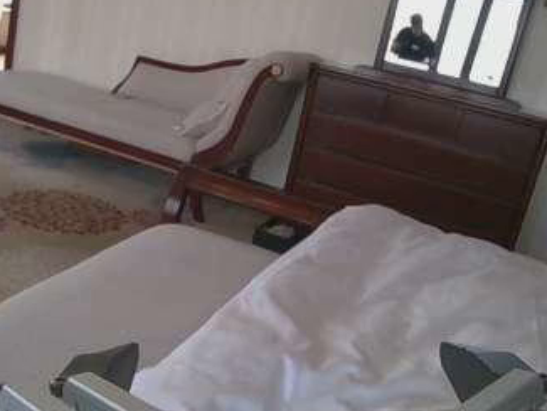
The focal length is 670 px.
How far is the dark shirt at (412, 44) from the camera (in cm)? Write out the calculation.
True span ≈ 22.4 cm
Opposite edges: (394, 38), (435, 52)
Apparent span = sqrt((435 - 394)^2 + (52 - 38)^2) = 43 px
Distance from the camera = focal length * true span / apparent span = 670 * 22.4 / 43 = 349.0 cm
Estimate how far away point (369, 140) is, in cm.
317.1
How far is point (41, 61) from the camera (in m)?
4.181
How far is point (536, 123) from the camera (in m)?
2.916
